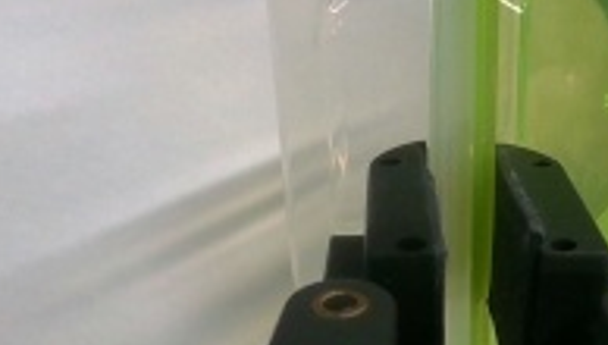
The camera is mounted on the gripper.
Less than 10 cm from the camera: is that where the spot at pixel (148, 186) is? Answer yes or no.
no

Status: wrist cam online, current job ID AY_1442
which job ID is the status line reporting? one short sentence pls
The current job ID is AY_1442.

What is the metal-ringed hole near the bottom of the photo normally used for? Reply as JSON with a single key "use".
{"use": "taking a screw or bolt"}

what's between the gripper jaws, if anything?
Clear and green see-through material

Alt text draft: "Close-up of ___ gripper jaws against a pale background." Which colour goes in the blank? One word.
Black

